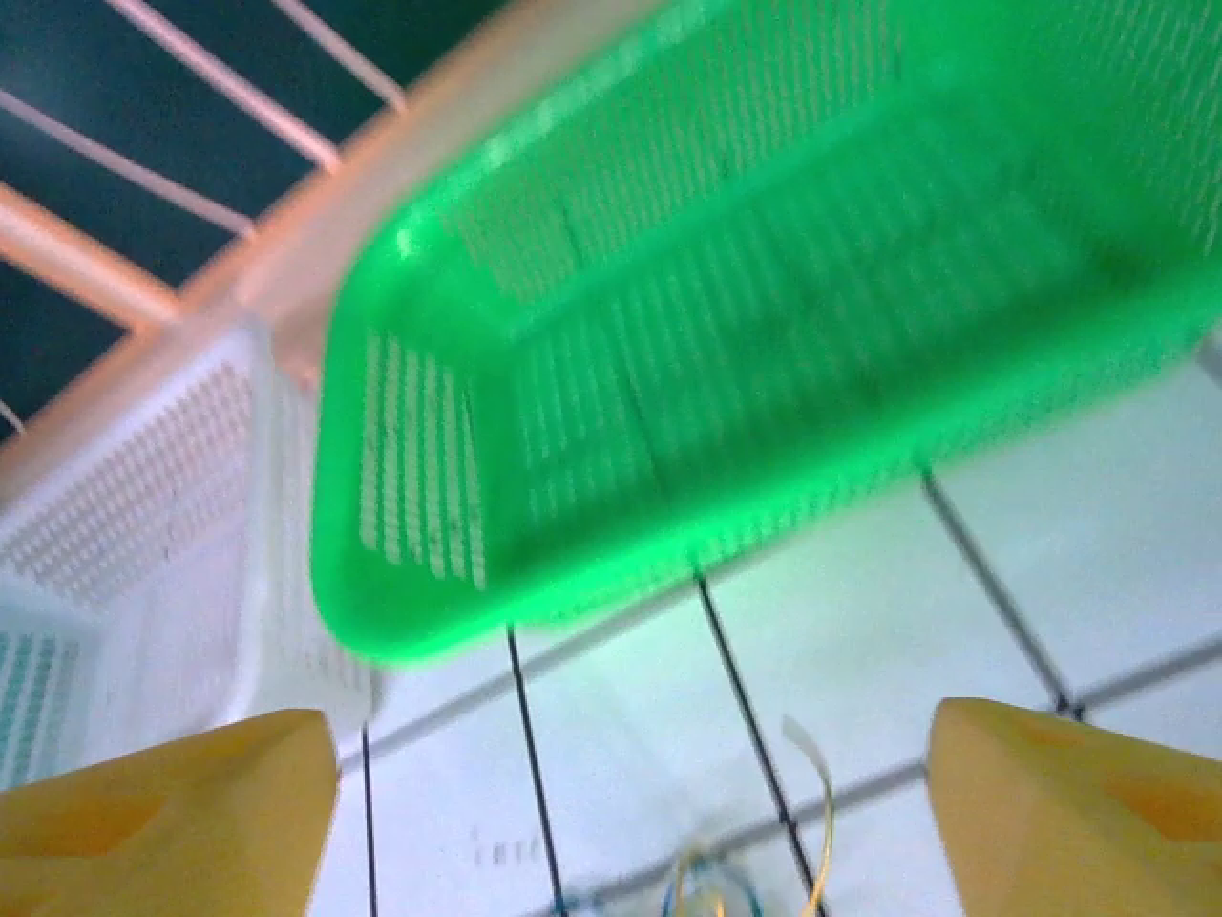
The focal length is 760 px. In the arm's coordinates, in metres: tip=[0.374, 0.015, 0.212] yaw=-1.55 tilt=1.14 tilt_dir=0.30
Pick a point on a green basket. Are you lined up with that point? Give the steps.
Green basket: at (766, 287)
Going straight down, the gripper lands at: (957, 879)
Error right in the picture ≈ -0.021 m
Error up in the picture ≈ 0.253 m
Picture right, in the arm's axes = (cos(yaw), sin(yaw)) = (cos(-1.55), sin(-1.55)) = (0.021, -1.000)
Picture up, in the arm's axes = (-sin(yaw), cos(yaw)) = (1.000, 0.021)
Move = error right × picture right + error up × picture up = -0.021 × (0.021, -1.000) + 0.253 × (1.000, 0.021) = (0.253, 0.026) m
Goal = tip + move = (0.374, 0.015) + (0.253, 0.026) = (0.627, 0.041) m
Distance to move = √(0.253² + 0.026²) = 0.254 m
Lined up (within 0.02 m)? 0.254 ≥ 0.02, so no
